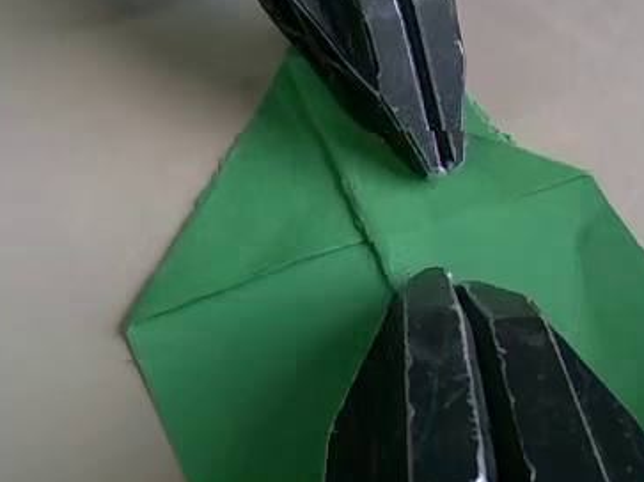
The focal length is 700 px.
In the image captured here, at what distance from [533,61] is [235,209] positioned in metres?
0.06

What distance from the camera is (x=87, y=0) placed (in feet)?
0.46

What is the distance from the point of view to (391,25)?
0.355 feet

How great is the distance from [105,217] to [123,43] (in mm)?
38

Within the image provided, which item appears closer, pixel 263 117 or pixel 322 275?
pixel 322 275

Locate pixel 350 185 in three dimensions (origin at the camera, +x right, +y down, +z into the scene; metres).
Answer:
(0.005, -0.009, 0.117)

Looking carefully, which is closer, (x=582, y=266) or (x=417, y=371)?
(x=417, y=371)

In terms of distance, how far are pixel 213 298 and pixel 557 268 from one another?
0.174 ft

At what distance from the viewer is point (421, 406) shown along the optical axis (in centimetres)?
6.4

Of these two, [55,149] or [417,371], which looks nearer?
[417,371]

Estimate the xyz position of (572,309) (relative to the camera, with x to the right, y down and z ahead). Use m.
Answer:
(0.038, 0.010, 0.102)

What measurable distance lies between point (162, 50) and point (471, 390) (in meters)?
0.10

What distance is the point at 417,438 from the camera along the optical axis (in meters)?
0.06

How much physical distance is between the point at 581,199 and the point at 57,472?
0.09 m

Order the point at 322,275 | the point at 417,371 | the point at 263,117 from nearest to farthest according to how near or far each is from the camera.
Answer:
1. the point at 417,371
2. the point at 322,275
3. the point at 263,117

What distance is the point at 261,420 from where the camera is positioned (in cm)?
9.7

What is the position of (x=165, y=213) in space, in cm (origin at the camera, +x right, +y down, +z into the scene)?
(-2.6, -0.5, 11.9)

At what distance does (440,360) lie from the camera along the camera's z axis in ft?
0.23

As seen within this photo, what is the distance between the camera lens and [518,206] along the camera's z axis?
115 mm

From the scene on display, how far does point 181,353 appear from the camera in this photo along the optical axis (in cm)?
10.5

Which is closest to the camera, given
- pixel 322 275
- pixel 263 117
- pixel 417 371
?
pixel 417 371

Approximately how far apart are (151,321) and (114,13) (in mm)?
66

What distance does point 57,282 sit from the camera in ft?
0.37
